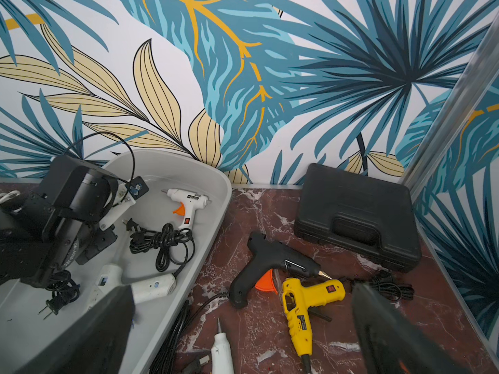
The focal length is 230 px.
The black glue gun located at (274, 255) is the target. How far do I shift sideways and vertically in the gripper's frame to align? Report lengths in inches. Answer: right: 2.6 inches and down: 10.5 inches
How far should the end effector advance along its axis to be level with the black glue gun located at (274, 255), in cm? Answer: approx. 27.7 centimetres
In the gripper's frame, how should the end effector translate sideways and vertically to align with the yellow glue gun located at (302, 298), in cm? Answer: right: 10.8 centimetres and down: 29.4 centimetres
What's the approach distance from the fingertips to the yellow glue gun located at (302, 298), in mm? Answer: approx. 210 millimetres
